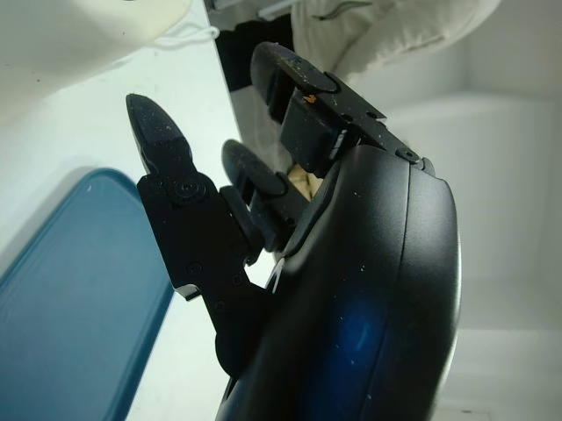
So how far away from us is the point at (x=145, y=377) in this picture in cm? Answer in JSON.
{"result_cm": 30.1}
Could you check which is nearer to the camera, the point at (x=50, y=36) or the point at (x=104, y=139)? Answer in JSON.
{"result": "point at (x=50, y=36)"}
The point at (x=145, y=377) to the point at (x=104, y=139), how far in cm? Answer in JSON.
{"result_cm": 27.0}
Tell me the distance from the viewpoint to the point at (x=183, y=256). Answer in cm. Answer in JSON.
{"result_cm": 7.2}
